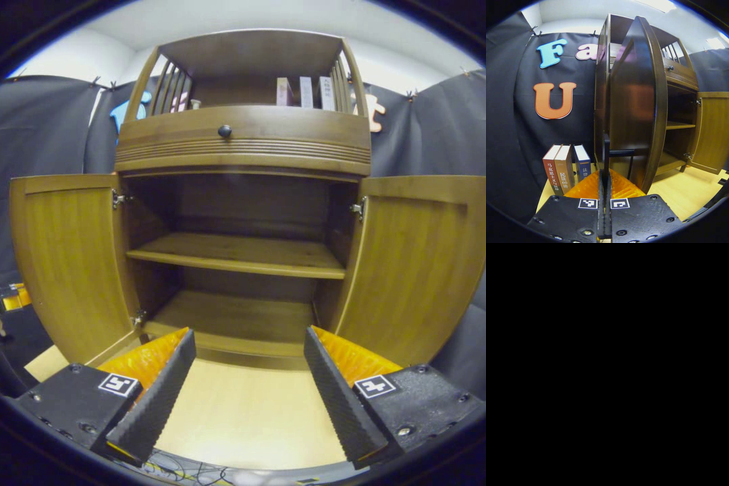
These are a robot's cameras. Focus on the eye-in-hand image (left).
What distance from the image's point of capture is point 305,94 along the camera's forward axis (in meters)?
0.44

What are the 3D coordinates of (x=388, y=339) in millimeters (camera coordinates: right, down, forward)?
(203, 151, 221)

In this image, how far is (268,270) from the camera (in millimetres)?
416

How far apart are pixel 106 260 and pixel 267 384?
0.52 metres

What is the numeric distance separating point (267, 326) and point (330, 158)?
0.53 metres

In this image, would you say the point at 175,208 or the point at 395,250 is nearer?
the point at 395,250

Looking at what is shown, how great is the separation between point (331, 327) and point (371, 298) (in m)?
0.19

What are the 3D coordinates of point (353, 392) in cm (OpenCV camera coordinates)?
(4.6, 7.1, 6.1)

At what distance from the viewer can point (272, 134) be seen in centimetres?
33.0

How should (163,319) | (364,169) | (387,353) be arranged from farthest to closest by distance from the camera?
(163,319), (364,169), (387,353)

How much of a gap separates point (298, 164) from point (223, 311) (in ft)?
1.78

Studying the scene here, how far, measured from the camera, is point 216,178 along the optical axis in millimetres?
656

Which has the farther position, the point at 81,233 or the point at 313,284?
the point at 313,284

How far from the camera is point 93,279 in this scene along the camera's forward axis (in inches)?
14.12

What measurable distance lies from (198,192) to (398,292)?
0.63 meters

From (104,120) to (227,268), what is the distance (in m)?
1.08

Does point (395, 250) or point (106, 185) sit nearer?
point (395, 250)

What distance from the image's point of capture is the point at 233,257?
470 millimetres

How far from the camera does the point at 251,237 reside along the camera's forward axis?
65.2 cm

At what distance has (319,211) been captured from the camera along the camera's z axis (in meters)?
0.63

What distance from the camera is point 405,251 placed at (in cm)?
21.8

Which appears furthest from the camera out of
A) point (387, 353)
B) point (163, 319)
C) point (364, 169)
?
point (163, 319)

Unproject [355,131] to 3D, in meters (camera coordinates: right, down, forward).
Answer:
(0.199, -0.231, 0.301)
